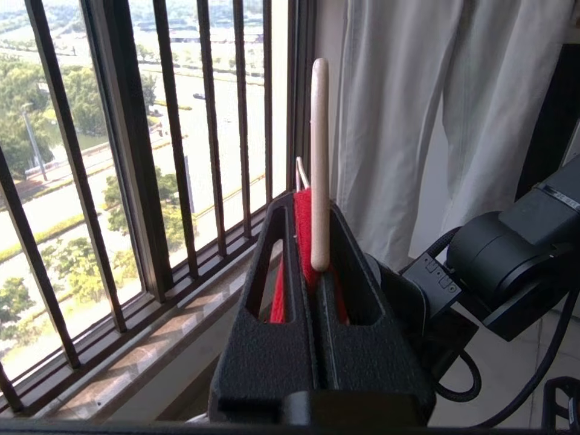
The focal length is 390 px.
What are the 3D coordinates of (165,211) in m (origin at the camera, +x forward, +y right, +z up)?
(1.026, -0.332, 0.018)

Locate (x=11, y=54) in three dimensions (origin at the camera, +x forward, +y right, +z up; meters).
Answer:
(0.638, -0.472, 0.277)

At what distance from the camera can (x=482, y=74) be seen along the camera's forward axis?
2.429ft

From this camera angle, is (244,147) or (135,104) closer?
(135,104)

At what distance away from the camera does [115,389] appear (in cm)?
89.5

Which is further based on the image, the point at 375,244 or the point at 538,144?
the point at 538,144

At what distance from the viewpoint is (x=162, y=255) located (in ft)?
3.374

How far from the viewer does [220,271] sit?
1.242m

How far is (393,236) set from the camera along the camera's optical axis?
950mm

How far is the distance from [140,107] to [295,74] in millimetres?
651

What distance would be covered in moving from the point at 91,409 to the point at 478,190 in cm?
94.5

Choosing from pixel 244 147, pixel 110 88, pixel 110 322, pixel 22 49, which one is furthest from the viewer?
pixel 244 147

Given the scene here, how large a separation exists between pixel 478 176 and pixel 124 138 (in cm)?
73.0

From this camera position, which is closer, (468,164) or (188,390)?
(468,164)

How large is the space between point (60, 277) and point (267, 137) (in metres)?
0.764

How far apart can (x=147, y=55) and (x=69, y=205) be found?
374mm

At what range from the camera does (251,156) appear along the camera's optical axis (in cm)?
127.3

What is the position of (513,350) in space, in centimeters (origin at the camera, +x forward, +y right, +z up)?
(140.9, 77.7, -46.3)

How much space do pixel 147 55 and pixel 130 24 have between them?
0.330 ft

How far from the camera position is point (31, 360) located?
2.653 ft

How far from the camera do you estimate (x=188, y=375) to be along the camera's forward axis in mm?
1116

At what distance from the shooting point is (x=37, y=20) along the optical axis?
65.7 centimetres

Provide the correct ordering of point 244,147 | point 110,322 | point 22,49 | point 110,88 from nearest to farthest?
point 22,49 < point 110,88 < point 110,322 < point 244,147
